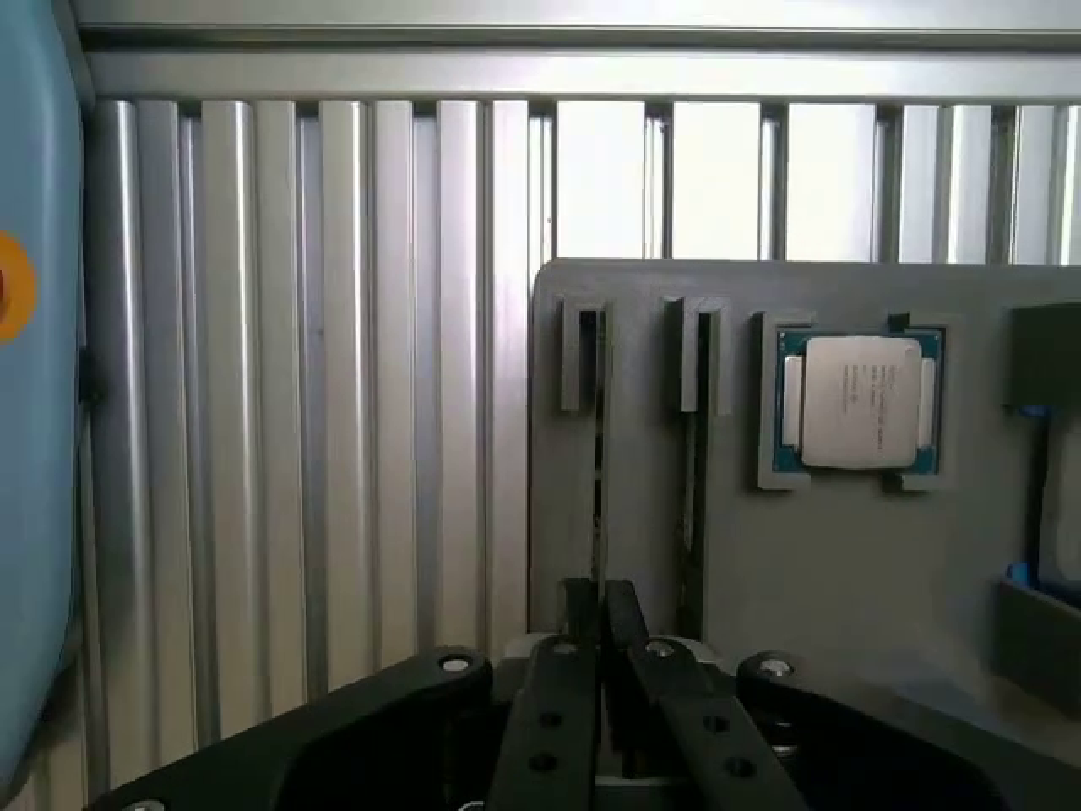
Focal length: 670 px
Before I pick it up, is the processor chip wider than 8.9cm? Return JSON.

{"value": false}

How far is the processor chip from me, looking through this camera? Use cm. Return JSON.

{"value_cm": 20.9}

